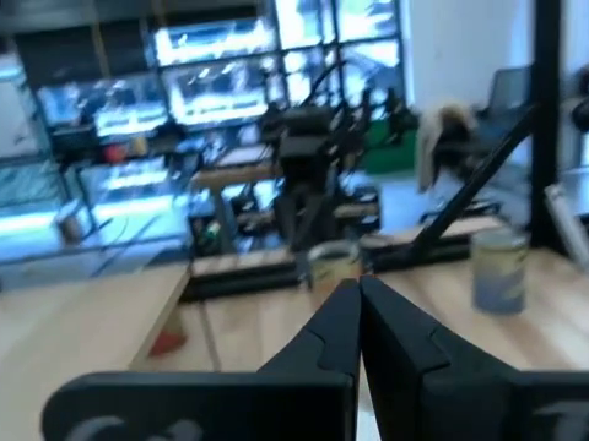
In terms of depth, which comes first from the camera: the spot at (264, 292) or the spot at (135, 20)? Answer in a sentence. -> The spot at (264, 292) is the nearer one.
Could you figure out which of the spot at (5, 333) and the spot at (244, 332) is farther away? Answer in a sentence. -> The spot at (244, 332) is the more distant one.
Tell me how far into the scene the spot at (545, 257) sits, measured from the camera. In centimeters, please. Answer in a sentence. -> The depth is 61.7 centimetres.
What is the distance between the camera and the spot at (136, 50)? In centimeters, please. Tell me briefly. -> Close to 381.3 centimetres.
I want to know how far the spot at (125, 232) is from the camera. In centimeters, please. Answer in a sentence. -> I'd say 360.2 centimetres.
